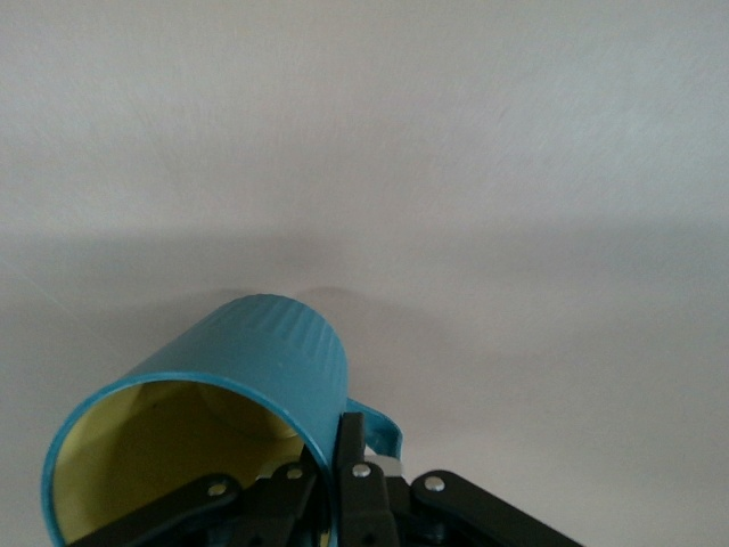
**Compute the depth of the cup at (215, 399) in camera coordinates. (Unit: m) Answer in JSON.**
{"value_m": 0.21}

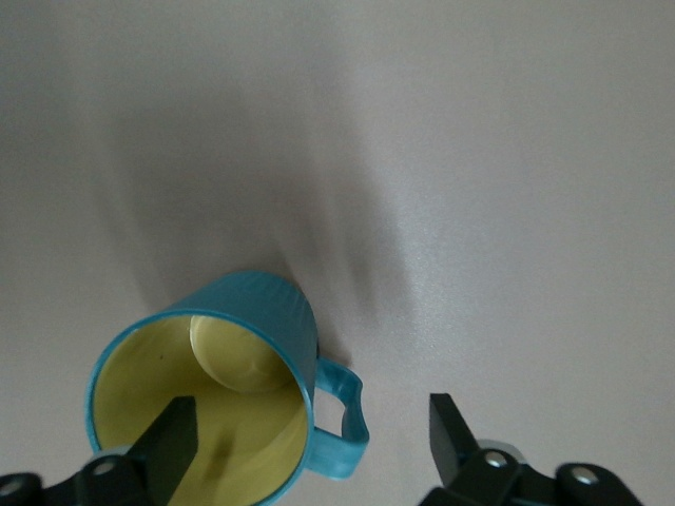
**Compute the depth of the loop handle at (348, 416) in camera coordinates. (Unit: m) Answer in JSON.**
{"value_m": 0.19}

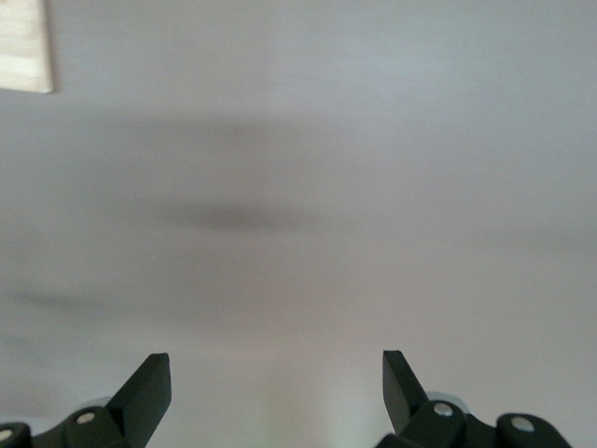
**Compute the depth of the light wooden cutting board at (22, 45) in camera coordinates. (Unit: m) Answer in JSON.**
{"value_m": 0.41}

